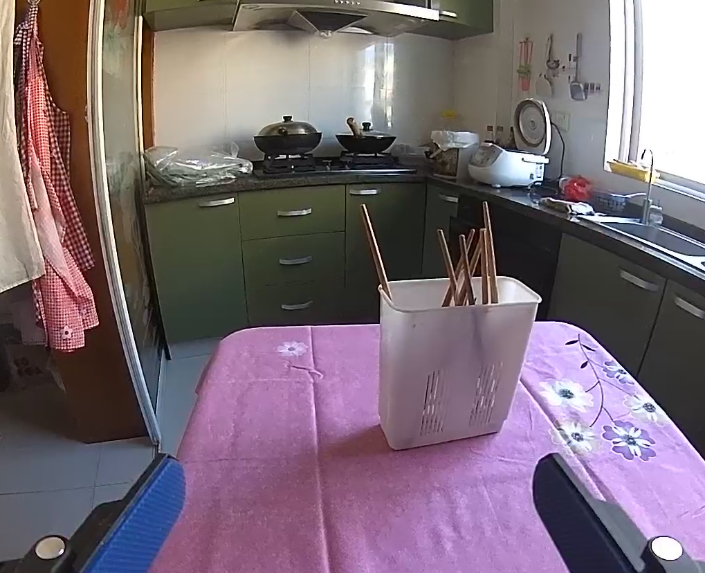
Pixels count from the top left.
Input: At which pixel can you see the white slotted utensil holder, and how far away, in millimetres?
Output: x=455, y=362, 368 millimeters
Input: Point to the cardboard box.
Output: Not in view
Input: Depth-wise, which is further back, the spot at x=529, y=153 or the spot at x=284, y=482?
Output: The spot at x=529, y=153
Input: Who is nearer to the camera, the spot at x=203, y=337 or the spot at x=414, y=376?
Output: The spot at x=414, y=376
